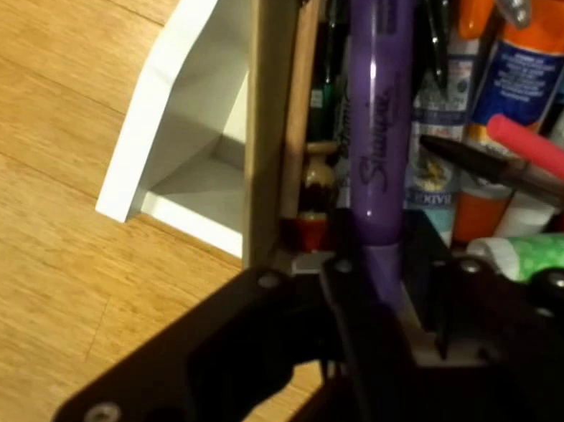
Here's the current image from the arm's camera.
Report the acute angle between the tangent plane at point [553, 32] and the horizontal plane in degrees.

15

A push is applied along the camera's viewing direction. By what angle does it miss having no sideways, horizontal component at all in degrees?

18

